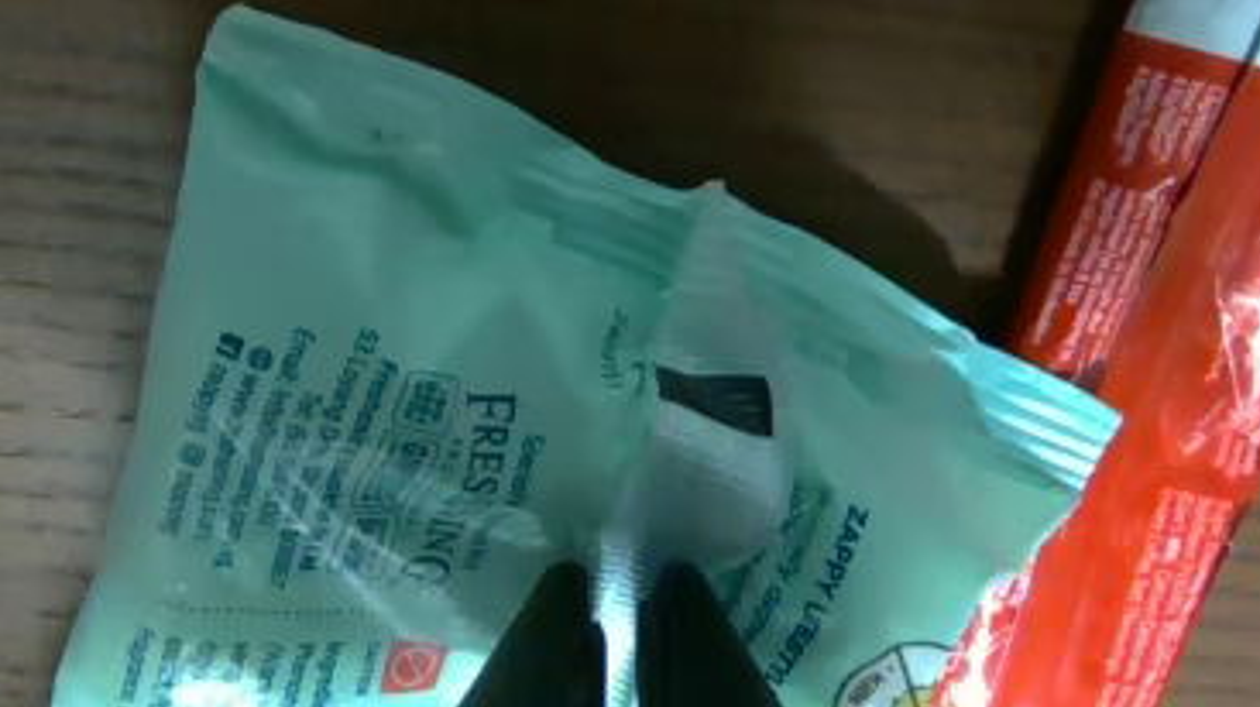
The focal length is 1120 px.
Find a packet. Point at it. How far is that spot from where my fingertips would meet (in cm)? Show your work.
Where the fingertips would meet: at (596, 626), depth ≈ 9.5 cm
Packet: at (513, 365), depth ≈ 9.0 cm
Forward = object depth - fingertip depth = 9.0 - 9.5 = -0.5 cm
Right of the fingertips ≈ -0.7 cm
Down from the fingertips ≈ -2.3 cm
Distance = √(forward² + right² + down²) = √((-0.5)² + (-0.7)² + (-2.3)²) = 2.5 cm
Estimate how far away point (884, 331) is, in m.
0.09
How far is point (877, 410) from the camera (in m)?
0.09
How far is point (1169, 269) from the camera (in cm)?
9.7
